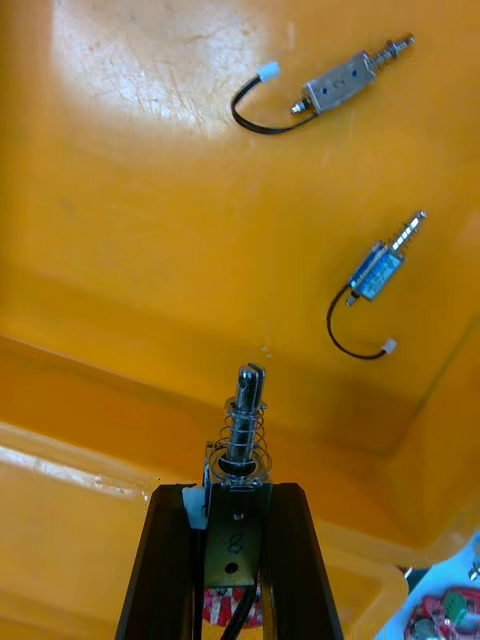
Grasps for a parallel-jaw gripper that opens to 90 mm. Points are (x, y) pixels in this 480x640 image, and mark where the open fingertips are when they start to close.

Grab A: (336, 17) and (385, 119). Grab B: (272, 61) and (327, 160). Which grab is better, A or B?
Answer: A

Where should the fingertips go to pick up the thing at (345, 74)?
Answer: [[328, 43], [361, 116]]

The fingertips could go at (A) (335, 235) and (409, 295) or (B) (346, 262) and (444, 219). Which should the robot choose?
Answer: A

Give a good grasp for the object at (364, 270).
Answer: [[353, 240], [403, 276]]

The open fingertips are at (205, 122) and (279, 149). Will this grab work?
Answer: No

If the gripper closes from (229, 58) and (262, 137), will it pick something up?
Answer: Yes

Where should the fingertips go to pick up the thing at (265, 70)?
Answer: [[214, 88], [291, 112]]

